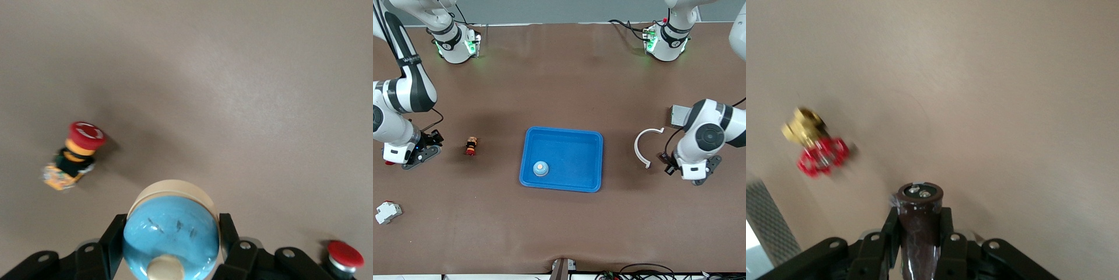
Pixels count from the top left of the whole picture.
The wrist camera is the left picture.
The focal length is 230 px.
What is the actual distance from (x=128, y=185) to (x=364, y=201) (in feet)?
0.982

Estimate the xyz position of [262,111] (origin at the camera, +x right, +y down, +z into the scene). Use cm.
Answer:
(8.6, -3.3, 25.8)

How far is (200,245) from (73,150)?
0.179m

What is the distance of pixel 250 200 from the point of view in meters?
0.285

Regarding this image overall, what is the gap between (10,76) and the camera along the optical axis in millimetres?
249

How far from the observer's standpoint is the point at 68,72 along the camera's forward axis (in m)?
0.248

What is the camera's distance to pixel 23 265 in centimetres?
9.9

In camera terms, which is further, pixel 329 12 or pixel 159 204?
pixel 329 12

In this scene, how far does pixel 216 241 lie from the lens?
0.131 metres

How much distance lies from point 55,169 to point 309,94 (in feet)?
0.970

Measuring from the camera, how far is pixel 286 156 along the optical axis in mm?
270

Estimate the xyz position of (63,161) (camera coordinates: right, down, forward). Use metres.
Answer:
(-0.136, 0.023, 0.245)

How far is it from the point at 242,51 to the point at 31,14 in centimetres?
22.5

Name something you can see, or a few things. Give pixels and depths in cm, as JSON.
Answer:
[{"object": "small red pushbutton", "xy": [343, 255], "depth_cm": 27.5}]

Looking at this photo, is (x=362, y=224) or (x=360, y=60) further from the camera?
(x=362, y=224)

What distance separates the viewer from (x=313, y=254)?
30.3 cm

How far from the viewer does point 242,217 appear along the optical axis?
0.953 ft

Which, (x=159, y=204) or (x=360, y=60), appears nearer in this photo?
(x=159, y=204)
